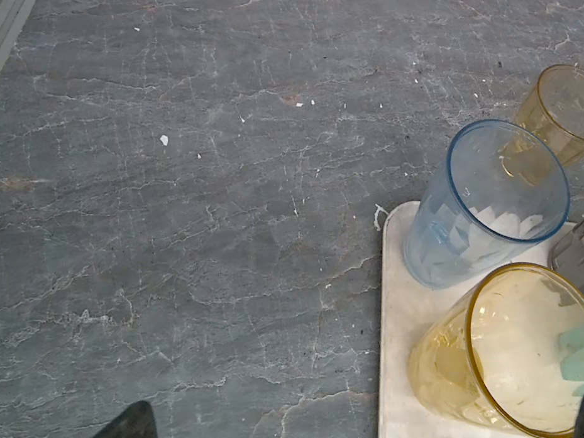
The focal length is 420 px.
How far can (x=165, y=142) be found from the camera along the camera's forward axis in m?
0.406

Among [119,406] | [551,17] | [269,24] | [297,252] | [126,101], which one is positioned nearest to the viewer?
[119,406]

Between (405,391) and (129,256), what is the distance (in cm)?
23.9

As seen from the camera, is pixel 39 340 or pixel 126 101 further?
pixel 126 101

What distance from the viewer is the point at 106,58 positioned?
1.437 feet

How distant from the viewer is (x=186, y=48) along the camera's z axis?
448 mm

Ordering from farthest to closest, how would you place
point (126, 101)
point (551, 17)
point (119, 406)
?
point (551, 17) → point (126, 101) → point (119, 406)

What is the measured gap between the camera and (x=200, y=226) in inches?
14.87

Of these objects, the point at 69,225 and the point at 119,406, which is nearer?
the point at 119,406

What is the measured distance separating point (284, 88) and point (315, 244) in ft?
0.532

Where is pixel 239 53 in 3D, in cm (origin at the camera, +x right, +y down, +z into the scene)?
(-5.2, -16.5, 45.1)

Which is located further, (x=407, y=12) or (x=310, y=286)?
(x=407, y=12)

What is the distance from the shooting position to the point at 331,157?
0.409 metres

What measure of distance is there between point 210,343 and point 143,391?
5.1 cm

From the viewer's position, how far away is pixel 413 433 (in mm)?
319

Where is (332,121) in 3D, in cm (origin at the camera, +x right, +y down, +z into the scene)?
(4.4, -9.4, 42.6)

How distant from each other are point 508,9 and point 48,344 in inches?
23.58

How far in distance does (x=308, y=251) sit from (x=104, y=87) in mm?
241

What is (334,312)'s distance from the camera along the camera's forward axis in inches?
13.93

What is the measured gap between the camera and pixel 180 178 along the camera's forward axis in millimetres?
394

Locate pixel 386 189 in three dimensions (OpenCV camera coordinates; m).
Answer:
(0.093, -0.028, 0.399)

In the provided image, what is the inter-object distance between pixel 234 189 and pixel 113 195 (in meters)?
0.097

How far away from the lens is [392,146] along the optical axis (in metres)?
0.417
